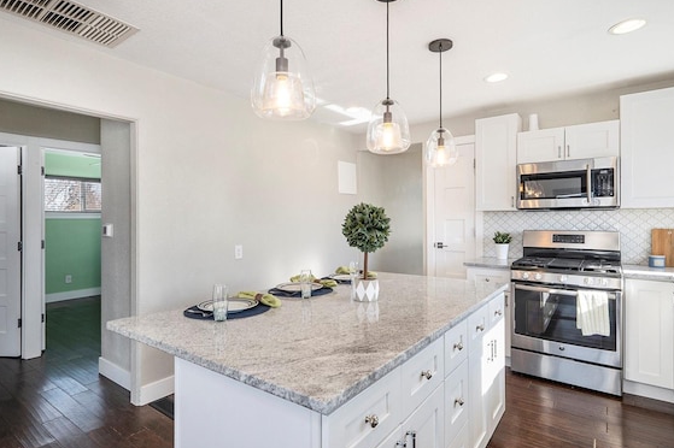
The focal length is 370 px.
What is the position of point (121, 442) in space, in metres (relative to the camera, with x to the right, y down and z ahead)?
(-1.32, 1.34, 2.28)

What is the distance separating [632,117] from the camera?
9.67 feet

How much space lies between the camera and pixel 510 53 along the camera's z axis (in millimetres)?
2521

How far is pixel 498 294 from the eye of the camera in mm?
2205

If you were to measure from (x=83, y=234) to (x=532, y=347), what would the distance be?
21.8 feet

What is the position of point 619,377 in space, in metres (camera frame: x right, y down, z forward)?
(2.13, 1.16, 2.78)

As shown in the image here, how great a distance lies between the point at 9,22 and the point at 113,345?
2.38 m

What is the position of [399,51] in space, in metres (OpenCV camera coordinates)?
(0.42, -1.17, 2.47)

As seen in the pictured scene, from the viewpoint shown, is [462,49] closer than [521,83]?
Yes

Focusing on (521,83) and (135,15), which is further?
(521,83)

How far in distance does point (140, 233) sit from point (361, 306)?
1815mm

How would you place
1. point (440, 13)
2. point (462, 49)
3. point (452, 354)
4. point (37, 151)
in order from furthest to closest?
point (37, 151)
point (462, 49)
point (440, 13)
point (452, 354)

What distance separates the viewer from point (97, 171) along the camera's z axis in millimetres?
6358

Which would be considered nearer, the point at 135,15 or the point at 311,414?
the point at 311,414

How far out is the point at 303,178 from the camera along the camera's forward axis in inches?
160

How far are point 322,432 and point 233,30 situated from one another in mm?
2213

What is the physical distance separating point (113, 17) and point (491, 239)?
3662mm

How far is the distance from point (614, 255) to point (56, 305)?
7.21m

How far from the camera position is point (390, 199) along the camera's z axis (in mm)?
5857

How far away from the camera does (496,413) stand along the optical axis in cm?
228

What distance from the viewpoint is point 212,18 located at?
6.84 feet

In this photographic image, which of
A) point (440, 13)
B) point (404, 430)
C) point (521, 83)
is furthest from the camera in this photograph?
point (521, 83)

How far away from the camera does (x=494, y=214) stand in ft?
12.7
